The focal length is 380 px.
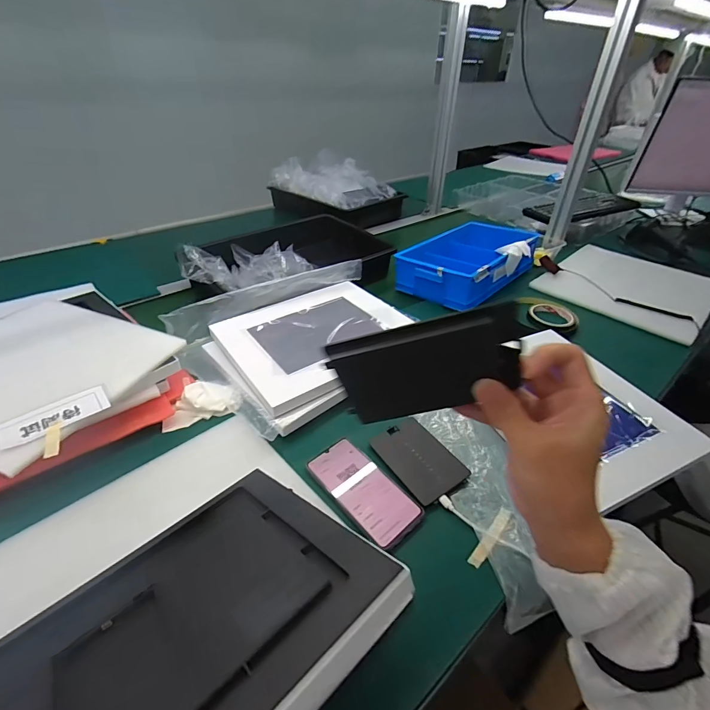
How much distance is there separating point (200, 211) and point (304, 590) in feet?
4.57

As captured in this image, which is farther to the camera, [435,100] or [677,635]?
[435,100]

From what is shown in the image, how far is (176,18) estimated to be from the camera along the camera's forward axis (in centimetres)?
107.0

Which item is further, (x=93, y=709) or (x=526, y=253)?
(x=526, y=253)

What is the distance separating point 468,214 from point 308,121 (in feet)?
2.05

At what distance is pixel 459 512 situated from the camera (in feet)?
1.50

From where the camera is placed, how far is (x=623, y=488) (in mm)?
669

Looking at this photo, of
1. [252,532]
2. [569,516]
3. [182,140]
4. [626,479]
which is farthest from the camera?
[182,140]

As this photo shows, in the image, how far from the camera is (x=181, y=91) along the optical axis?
1183 mm

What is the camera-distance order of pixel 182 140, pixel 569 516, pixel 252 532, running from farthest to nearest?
pixel 182 140
pixel 252 532
pixel 569 516

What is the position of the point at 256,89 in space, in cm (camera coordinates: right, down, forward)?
(-31.7, -86.1, 122.4)

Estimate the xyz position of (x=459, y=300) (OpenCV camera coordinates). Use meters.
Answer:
(0.220, -0.115, 0.797)

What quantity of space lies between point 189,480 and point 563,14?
1.54 m

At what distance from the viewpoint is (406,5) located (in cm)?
100.8

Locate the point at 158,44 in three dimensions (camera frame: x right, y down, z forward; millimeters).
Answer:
(-567, -899, 1094)

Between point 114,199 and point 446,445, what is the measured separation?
140.5 cm

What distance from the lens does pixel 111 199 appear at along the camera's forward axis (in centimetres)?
132.9

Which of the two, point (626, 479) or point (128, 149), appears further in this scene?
point (128, 149)

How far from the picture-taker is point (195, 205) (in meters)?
1.36

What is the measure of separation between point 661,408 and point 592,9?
111.9 centimetres

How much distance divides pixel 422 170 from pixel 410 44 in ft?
1.09

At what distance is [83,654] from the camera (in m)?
0.29

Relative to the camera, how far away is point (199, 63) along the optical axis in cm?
115.3
